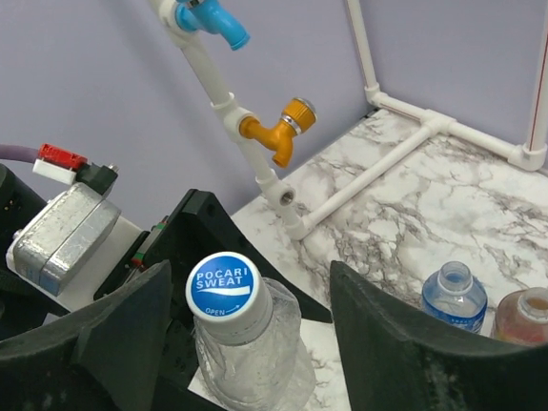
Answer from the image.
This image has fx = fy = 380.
Suppose the arm on whichever side of the frame is closer handles the blue-labelled bottle seen at (455, 297). Is that the right-side arm?
Yes.
To bring the camera into contact with one of the small plain bottle seen at (531, 315) or the white cap seen at (228, 296), which needs less travel?
The white cap.
Which wording, closer to or farther from, turns 'the white cap seen at (228, 296) is ___ the lens than the small plain bottle seen at (531, 315)' into an incorrect statement?
Farther from.
Suppose the frame gets spun around a half turn. Would the white cap seen at (228, 296) then be to the left or right of the small plain bottle seen at (531, 315)?
Right.
In standard pixel coordinates, does the blue-labelled bottle seen at (455, 297) have a smaller x-coordinate than the white cap seen at (228, 296)?
No.
